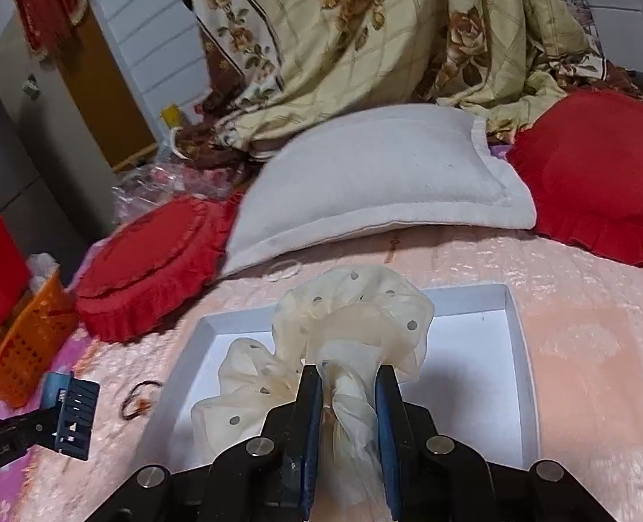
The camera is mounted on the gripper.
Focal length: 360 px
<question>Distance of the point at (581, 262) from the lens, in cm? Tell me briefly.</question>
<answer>From the lens, the point at (581, 262) is about 30 cm away.</answer>
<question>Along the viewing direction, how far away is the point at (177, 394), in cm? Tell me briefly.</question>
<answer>The point at (177, 394) sits 35 cm from the camera.</answer>
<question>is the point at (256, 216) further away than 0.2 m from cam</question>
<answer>Yes</answer>
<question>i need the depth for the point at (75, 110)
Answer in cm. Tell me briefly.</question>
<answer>The camera sees the point at (75, 110) at a depth of 123 cm.</answer>
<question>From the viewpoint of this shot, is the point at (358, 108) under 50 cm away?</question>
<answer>No</answer>
